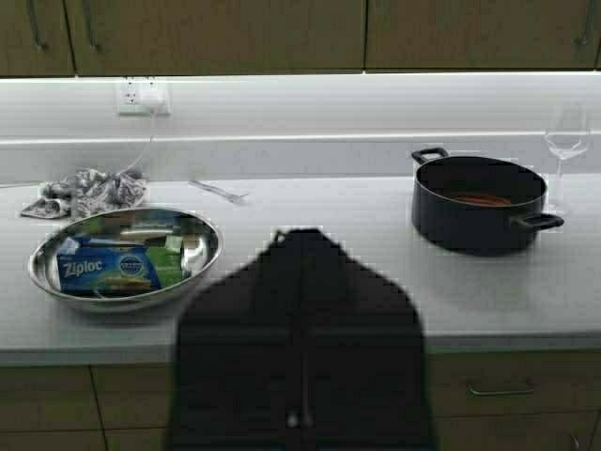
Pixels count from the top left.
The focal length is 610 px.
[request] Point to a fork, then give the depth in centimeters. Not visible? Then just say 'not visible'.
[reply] [218, 193], 117.8cm
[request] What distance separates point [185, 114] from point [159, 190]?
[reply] Point [185, 114] and point [159, 190] sit about 16.0cm from each other.
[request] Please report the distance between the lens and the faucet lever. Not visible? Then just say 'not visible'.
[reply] not visible
